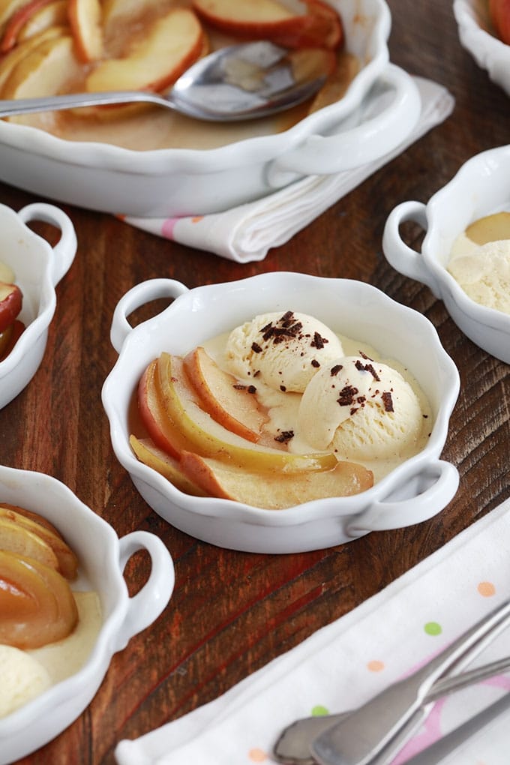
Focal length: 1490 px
1. check: width of the vanilla ice cream scoop @ (360, 410) < 11 centimeters?
Yes.
2. The length of the baked apple slice @ (275, 483) is what? No need to be exact. Tell me briefly.
My estimate is 7 centimeters.
3. I'd like to know the width of the white ceramic ramekin @ (341, 315). No need to be exact. Tell me briefly.
My estimate is 16 centimeters.
4. camera to the vanilla ice cream scoop @ (360, 410) distance pls
No need to be exact. Tell me briefly.
It's roughly 60 centimeters from the lens.
5. distance camera the white ceramic ramekin @ (341, 315)
No need to be exact. Tell me briefly.
The depth is 66 centimeters.
